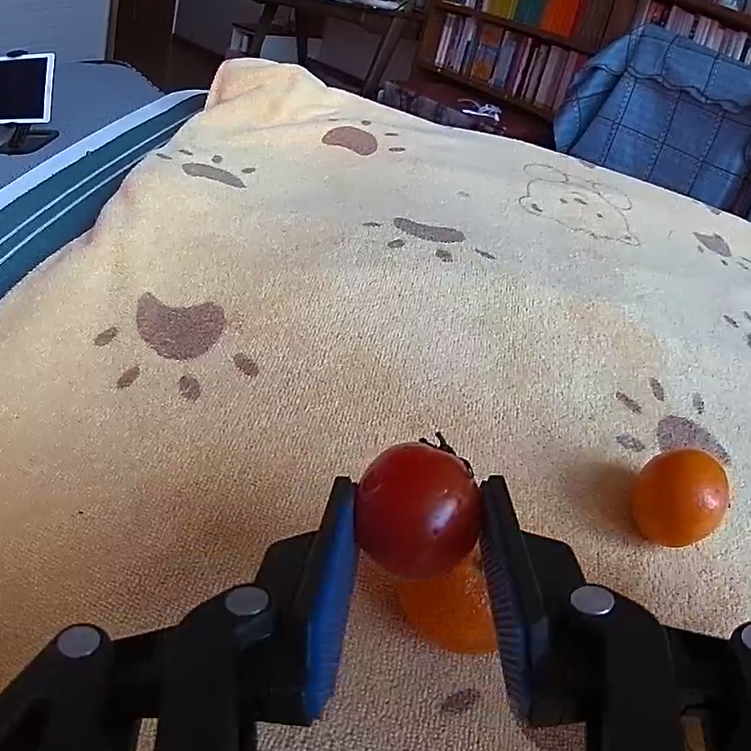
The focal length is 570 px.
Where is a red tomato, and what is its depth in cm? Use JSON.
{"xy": [416, 520], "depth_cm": 10.9}
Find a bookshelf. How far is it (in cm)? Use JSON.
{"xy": [528, 88], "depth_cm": 177.7}
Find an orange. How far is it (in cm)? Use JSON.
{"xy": [681, 490], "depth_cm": 18.1}
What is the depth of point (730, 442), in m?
0.253
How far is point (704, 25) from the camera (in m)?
1.260
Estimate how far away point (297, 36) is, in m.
2.799
